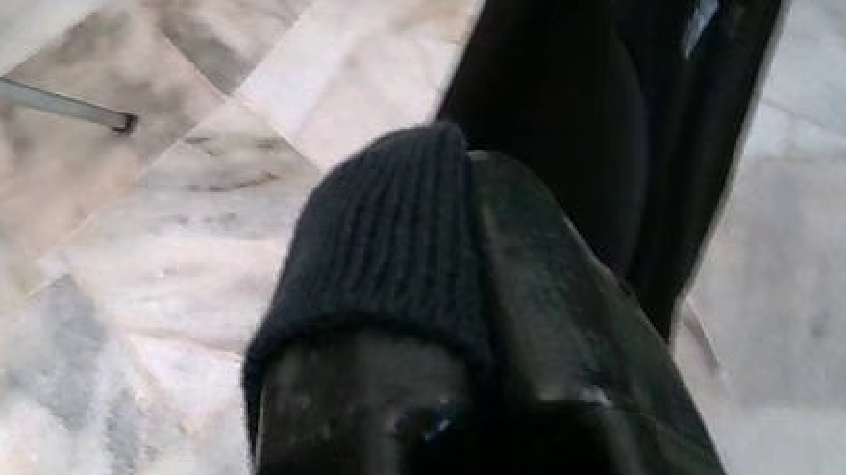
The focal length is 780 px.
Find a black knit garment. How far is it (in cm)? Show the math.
Position in the image: (381, 256)
Opposite edges: (279, 281), (478, 256)
Span in the image = √((478 − 279)² + (281 − 256)²) = 201 px
Actual span ≈ 1.8 cm
Depth = focal length × actual span ÷ span in the image = 780 × 1.8 ÷ 201 = 7.0 cm
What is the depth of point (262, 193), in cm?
98.7
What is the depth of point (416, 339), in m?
0.063
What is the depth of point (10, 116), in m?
1.103
